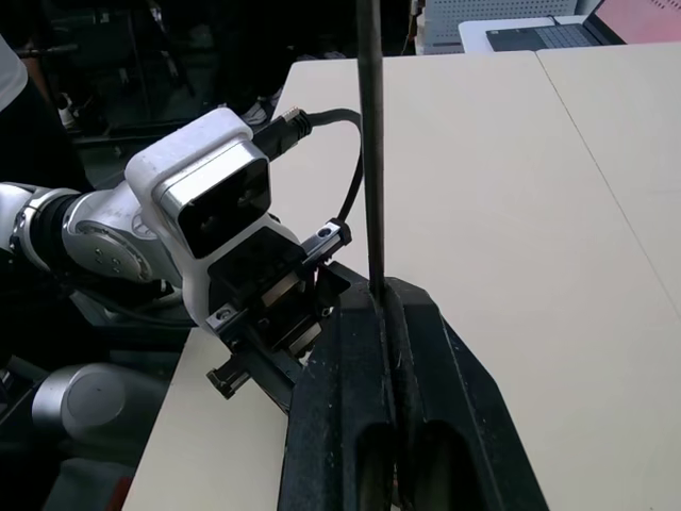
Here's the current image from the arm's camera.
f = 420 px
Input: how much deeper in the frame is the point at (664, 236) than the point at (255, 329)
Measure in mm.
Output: 198 millimeters
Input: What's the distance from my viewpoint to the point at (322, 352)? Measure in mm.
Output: 70 millimeters
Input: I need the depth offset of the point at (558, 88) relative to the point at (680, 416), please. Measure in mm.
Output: 295 millimeters
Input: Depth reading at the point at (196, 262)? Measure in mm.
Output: 174 millimeters
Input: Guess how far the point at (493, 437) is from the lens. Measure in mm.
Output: 58 millimeters
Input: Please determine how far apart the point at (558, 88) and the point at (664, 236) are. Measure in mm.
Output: 286 millimeters
